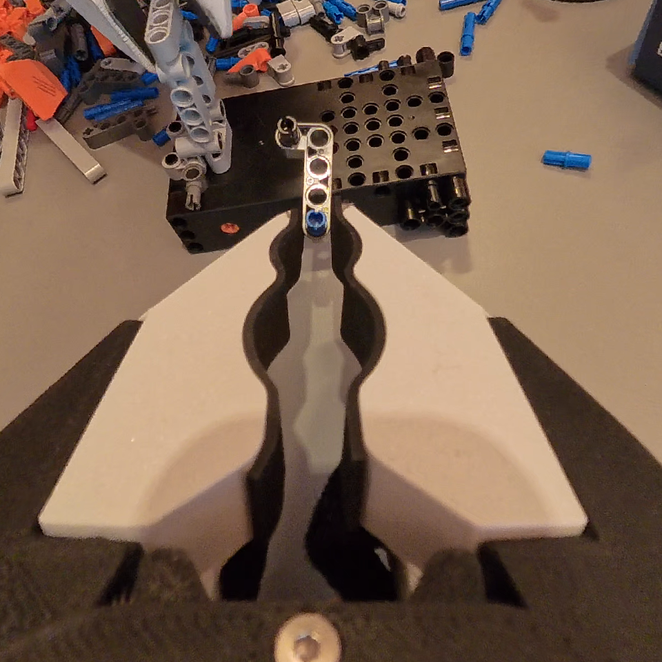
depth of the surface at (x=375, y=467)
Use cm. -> 7.3
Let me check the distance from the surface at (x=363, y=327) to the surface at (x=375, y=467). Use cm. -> 3.5
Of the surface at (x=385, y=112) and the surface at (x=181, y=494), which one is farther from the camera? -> surface at (x=385, y=112)
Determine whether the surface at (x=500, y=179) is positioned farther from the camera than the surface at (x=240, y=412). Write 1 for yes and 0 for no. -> 1
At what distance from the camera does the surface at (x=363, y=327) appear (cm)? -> 10.3
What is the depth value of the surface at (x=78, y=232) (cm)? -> 22.7
